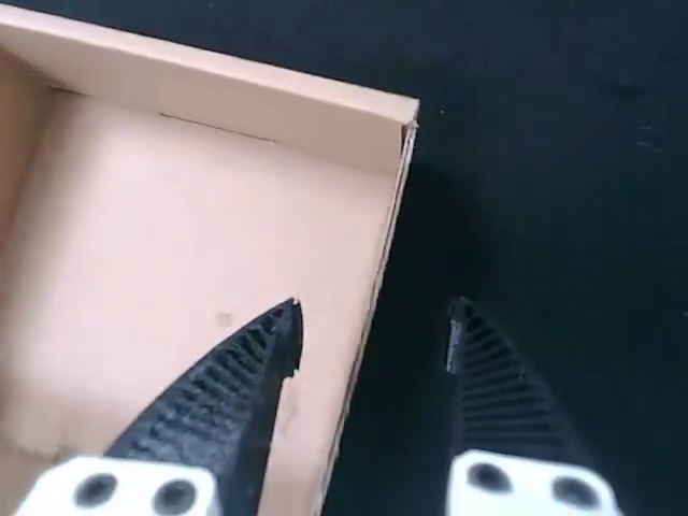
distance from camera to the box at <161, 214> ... 195 mm
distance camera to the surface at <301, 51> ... 195 mm
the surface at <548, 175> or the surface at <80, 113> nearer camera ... the surface at <548, 175>
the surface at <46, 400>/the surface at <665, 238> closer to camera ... the surface at <665, 238>
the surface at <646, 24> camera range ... 177 mm
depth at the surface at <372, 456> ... 174 mm
